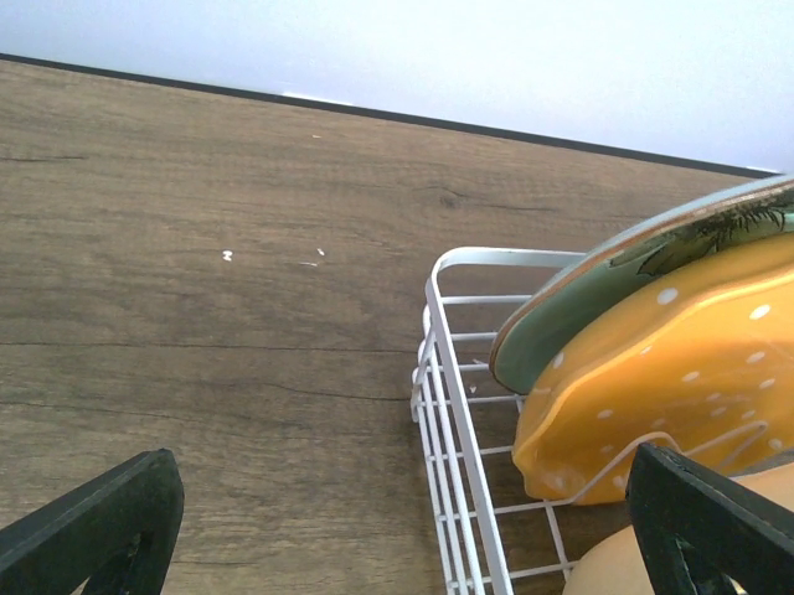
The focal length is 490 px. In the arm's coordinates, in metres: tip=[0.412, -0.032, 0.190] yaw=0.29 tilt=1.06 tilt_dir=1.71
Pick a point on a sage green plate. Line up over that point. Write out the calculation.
Sage green plate: pixel (751, 211)
Going straight down, the gripper lands at: (316, 573)
Offset right in the image ≈ 0.116 m
Offset up in the image ≈ 0.089 m
Image right, in the arm's axes = (cos(yaw), sin(yaw)) = (cos(0.29), sin(0.29)) = (0.958, 0.286)
Image up, in the arm's axes = (-sin(yaw), cos(yaw)) = (-0.286, 0.958)
Move = offset right × image right + offset up × image up = 0.116 × (0.958, 0.286) + 0.089 × (-0.286, 0.958) = (0.086, 0.118) m
Target = tip + move = (0.412, -0.032) + (0.086, 0.118) = (0.498, 0.086) m
Distance to move = √(0.086² + 0.118²) = 0.146 m
Already lined up (within 0.02 m)? 0.146 ≥ 0.02, so no
